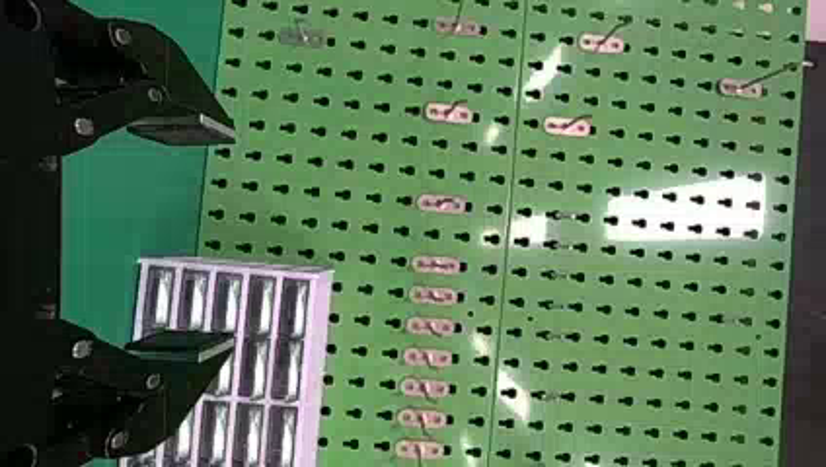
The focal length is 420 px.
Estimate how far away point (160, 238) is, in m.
0.565
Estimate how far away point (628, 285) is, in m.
0.700
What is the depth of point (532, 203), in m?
0.696
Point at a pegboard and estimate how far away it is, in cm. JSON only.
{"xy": [618, 238], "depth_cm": 70.2}
